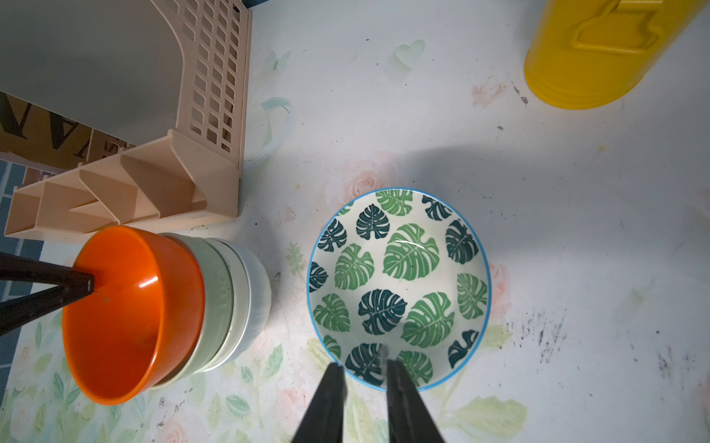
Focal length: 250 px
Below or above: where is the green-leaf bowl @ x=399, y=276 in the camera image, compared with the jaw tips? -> above
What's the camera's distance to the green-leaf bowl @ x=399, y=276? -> 214 mm
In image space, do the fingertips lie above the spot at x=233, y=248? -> no
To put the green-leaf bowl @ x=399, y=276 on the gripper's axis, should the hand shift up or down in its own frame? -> down
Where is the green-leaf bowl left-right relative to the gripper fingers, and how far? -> right by 34 mm
